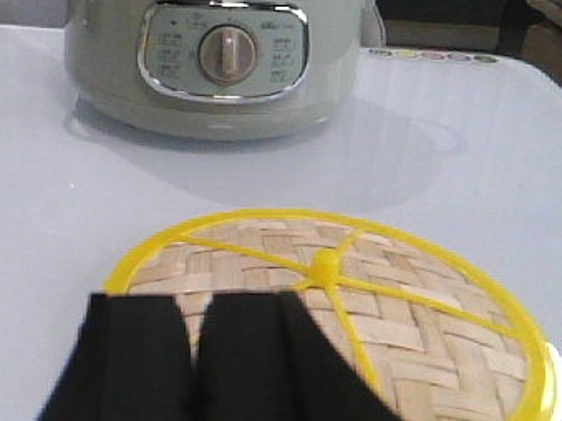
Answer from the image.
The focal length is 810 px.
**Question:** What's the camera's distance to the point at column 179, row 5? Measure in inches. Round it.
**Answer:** 21 inches

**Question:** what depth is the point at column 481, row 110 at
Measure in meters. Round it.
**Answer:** 0.76 meters

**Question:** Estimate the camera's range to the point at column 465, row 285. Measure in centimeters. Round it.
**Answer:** 45 centimeters

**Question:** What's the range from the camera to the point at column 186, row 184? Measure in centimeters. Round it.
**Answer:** 56 centimeters

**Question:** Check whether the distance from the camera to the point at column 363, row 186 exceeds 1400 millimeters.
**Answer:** nope

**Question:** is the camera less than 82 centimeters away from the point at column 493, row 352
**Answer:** yep

